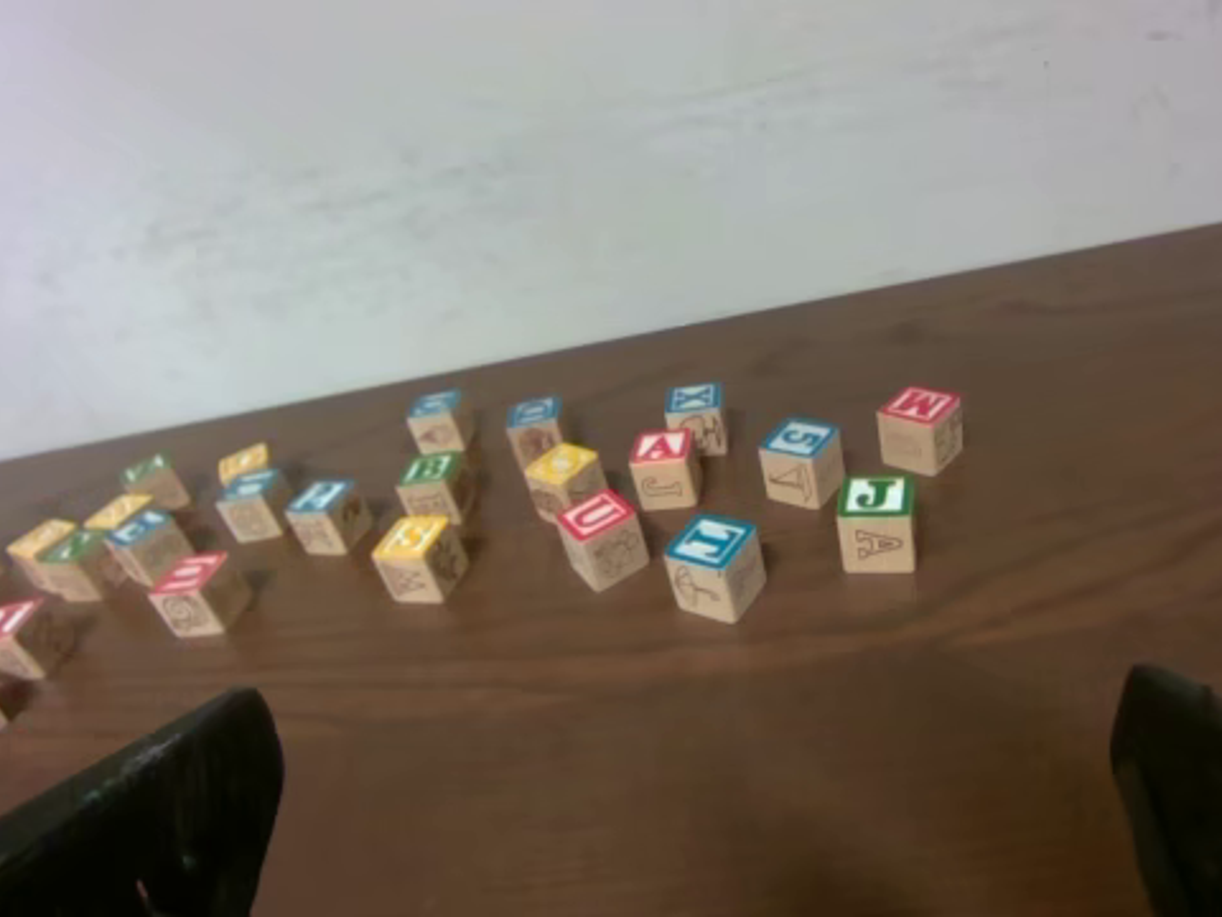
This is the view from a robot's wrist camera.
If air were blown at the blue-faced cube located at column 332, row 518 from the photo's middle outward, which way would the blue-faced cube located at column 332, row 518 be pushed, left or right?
Left
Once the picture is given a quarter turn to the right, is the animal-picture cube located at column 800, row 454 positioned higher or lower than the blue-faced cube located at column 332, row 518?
Lower
